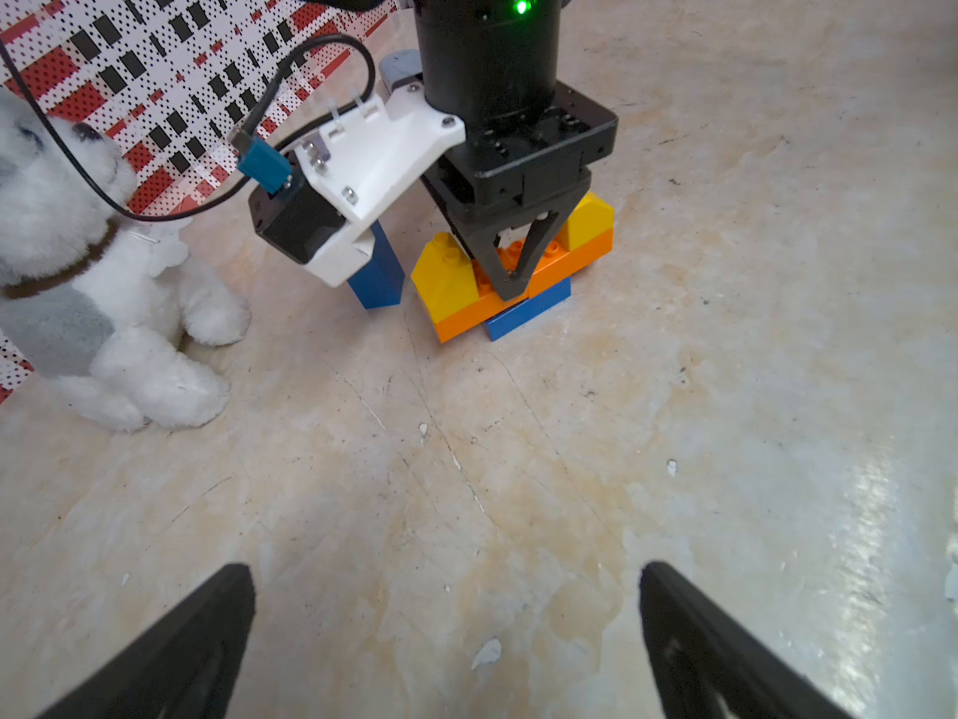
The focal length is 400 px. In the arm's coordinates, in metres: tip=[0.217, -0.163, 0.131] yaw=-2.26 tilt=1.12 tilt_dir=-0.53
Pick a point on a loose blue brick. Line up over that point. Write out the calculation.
Loose blue brick: at (376, 274)
Going straight down, the gripper lands at: (523, 626)
Gap right in the image ≈ -0.080 m
Gap up in the image ≈ 0.210 m
Image right, in the arm's axes = (cos(yaw), sin(yaw)) = (cos(-2.26), sin(-2.26)) = (-0.636, -0.772)
Image up, in the arm's axes = (-sin(yaw), cos(yaw)) = (0.772, -0.636)
Move = gap right × image right + gap up × image up = -0.080 × (-0.636, -0.772) + 0.210 × (0.772, -0.636) = (0.213, -0.072) m
Goal = tip + move = (0.217, -0.163) + (0.213, -0.072) = (0.430, -0.235) m
Length of the move = √(0.213² + (-0.072)²) = 0.225 m
Already lined up (within 0.02 m)? 0.225 ≥ 0.02, so no
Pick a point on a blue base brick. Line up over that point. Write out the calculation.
Blue base brick: at (529, 307)
Going straight down, the gripper lands at: (523, 626)
Gap right in the image ≈ 0.026 m
Gap up in the image ≈ 0.169 m
Image right, in the arm's axes = (cos(yaw), sin(yaw)) = (cos(-2.26), sin(-2.26)) = (-0.636, -0.772)
Image up, in the arm's axes = (-sin(yaw), cos(yaw)) = (0.772, -0.636)
Move = gap right × image right + gap up × image up = 0.026 × (-0.636, -0.772) + 0.169 × (0.772, -0.636) = (0.114, -0.128) m
Goal = tip + move = (0.217, -0.163) + (0.114, -0.128) = (0.331, -0.291) m
Length of the move = √(0.114² + (-0.128)²) = 0.171 m
Already lined up (within 0.02 m)? 0.171 ≥ 0.02, so no
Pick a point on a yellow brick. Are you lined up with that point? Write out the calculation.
Yellow brick: at (442, 274)
Going straight down, the gripper lands at: (523, 626)
Gap right in the image ≈ -0.019 m
Gap up in the image ≈ 0.161 m
Image right, in the arm's axes = (cos(yaw), sin(yaw)) = (cos(-2.26), sin(-2.26)) = (-0.636, -0.772)
Image up, in the arm's axes = (-sin(yaw), cos(yaw)) = (0.772, -0.636)
Move = gap right × image right + gap up × image up = -0.019 × (-0.636, -0.772) + 0.161 × (0.772, -0.636) = (0.136, -0.088) m
Goal = tip + move = (0.217, -0.163) + (0.136, -0.088) = (0.353, -0.251) m
Length of the move = √(0.136² + (-0.088)²) = 0.162 m
Lined up (within 0.02 m)? 0.162 ≥ 0.02, so no
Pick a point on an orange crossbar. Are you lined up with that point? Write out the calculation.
Orange crossbar: at (481, 304)
Going straight down, the gripper lands at: (523, 626)
Gap right in the image ≈ -0.001 m
Gap up in the image ≈ 0.156 m
Image right, in the arm's axes = (cos(yaw), sin(yaw)) = (cos(-2.26), sin(-2.26)) = (-0.636, -0.772)
Image up, in the arm's axes = (-sin(yaw), cos(yaw)) = (0.772, -0.636)
Move = gap right × image right + gap up × image up = -0.001 × (-0.636, -0.772) + 0.156 × (0.772, -0.636) = (0.121, -0.098) m
Goal = tip + move = (0.217, -0.163) + (0.121, -0.098) = (0.338, -0.261) m
Length of the move = √(0.121² + (-0.098)²) = 0.156 m
Lined up (within 0.02 m)? 0.156 ≥ 0.02, so no
